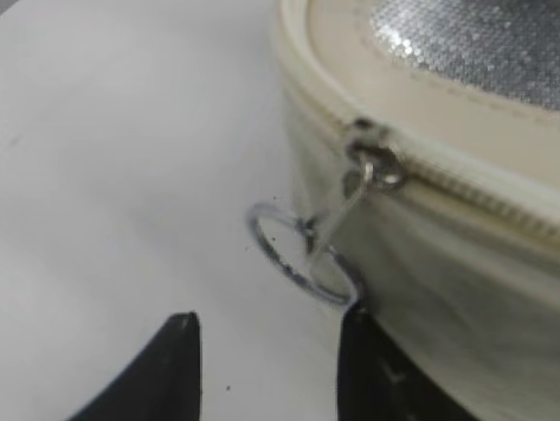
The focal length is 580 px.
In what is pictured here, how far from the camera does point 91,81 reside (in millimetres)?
254

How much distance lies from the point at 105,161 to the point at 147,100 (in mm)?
35

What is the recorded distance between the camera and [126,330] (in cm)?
19.6

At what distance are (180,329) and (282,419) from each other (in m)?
0.08

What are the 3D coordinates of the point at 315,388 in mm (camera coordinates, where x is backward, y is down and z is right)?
(-184, 55, 11)

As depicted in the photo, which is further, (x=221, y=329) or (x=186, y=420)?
(x=221, y=329)

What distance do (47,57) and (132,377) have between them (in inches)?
8.34

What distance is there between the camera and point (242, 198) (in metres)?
0.22

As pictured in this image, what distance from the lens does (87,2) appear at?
10.89 inches

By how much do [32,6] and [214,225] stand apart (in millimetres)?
153

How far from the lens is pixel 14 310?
201 mm

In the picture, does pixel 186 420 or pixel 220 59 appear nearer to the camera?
pixel 186 420

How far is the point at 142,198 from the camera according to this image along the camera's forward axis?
0.733 ft

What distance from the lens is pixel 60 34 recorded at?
0.876 ft

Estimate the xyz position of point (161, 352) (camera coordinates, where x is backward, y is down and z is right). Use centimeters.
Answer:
(-9.8, 2.4, -2.0)

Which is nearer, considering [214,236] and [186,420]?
[186,420]

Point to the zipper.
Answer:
(491, 197)

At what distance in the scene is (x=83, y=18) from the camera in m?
0.27
